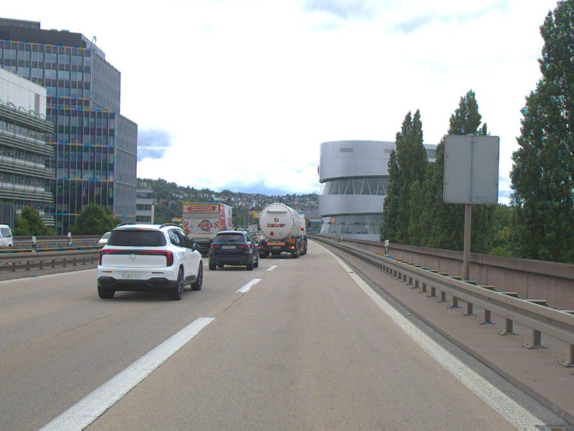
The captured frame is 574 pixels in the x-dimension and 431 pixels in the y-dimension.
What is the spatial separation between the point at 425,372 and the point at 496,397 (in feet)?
4.36

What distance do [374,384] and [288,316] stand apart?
21.0ft

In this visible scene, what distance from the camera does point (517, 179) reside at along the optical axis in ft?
148

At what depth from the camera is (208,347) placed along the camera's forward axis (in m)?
10.1

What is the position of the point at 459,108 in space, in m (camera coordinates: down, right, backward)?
(-10.39, 17.50, -75.48)

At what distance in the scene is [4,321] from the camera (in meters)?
12.6

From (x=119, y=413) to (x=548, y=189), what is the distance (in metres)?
40.8

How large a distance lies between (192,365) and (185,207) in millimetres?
41027

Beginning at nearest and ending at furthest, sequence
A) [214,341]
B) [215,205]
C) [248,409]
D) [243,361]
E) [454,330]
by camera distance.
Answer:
[248,409], [243,361], [214,341], [454,330], [215,205]

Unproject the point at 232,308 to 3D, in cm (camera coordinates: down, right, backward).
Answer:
(183, -112, -1542)

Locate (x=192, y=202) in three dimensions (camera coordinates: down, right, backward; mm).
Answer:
(-827, -6197, -49264)

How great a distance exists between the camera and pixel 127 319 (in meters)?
13.3

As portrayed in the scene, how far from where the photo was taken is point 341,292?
19742 mm

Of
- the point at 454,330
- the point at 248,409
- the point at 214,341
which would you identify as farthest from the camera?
the point at 454,330

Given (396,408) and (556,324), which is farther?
(556,324)

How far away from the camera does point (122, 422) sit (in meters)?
5.99

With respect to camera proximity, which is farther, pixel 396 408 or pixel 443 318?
pixel 443 318

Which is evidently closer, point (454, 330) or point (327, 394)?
point (327, 394)

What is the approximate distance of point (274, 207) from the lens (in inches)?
1844

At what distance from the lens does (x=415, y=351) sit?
9957 millimetres

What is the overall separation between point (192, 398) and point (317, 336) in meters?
4.53

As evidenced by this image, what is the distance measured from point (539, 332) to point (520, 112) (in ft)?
127

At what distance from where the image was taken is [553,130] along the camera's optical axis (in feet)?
147
